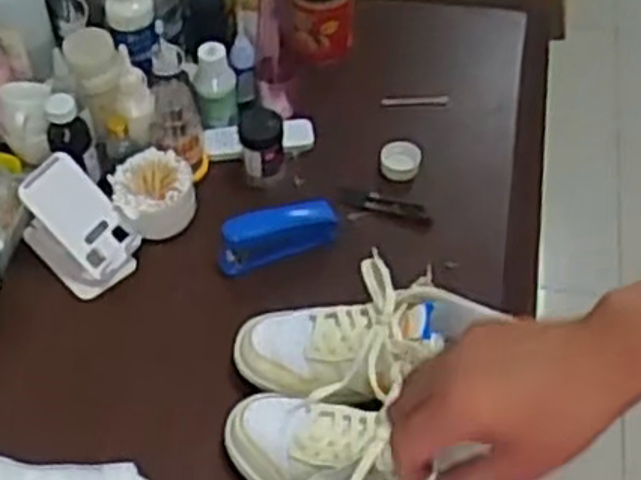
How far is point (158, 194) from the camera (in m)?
0.978
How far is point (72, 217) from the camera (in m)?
0.915
